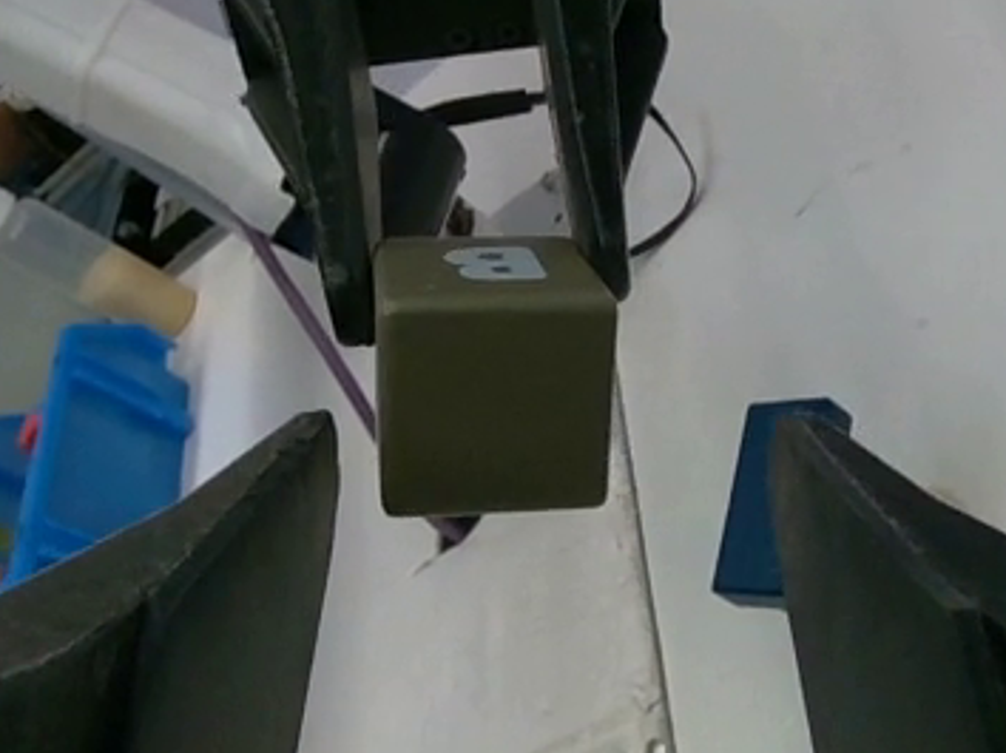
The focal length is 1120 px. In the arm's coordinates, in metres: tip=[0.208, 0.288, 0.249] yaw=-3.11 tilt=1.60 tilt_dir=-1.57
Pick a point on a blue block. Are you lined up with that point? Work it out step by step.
Blue block: pixel (748, 575)
Where the gripper would land if lowered straight down: (560, 407)
Gap right in the picture ≈ -0.062 m, ignoring height (the point only appears right of the landing spot because of the viewpoint)
Gap up in the picture ≈ 0.059 m, ignoring height (the point only appears below the landing spot because of the viewpoint)
Picture right, in the arm's axes = (cos(yaw), sin(yaw)) = (cos(-3.11), sin(-3.11)) = (-1.000, -0.032)
Picture up, in the arm's axes = (-sin(yaw), cos(yaw)) = (0.032, -1.000)
Move = gap right × picture right + gap up × picture up = -0.062 × (-1.000, -0.032) + 0.059 × (0.032, -1.000) = (0.064, -0.057) m
Target = tip + move = (0.208, 0.288) + (0.064, -0.057) = (0.272, 0.231) m
Distance to move = √(0.064² + (-0.057)²) = 0.086 m
Lined up (within 0.02 m)? 0.086 ≥ 0.02, so no
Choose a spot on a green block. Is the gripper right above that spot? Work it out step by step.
Green block: pixel (495, 328)
Where the gripper would land if lowered straight down: (560, 407)
Gap right in the picture ≈ 0.006 m, ignoring height (the point only appears left of the landing spot because of the viewpoint)
Gap up in the picture ≈ -0.002 m
Picture right, in the arm's axes = (cos(yaw), sin(yaw)) = (cos(-3.11), sin(-3.11)) = (-1.000, -0.032)
Picture up, in the arm's axes = (-sin(yaw), cos(yaw)) = (0.032, -1.000)
Move = gap right × picture right + gap up × picture up = 0.006 × (-1.000, -0.032) + (-0.002) × (0.032, -1.000) = (-0.006, 0.002) m
Target = tip + move = (0.208, 0.288) + (-0.006, 0.002) = (0.202, 0.290) m
Distance to move = √((-0.006)² + 0.002²) = 0.006 m
Lined up (within 0.02 m)? 0.006 < 0.02, so yes
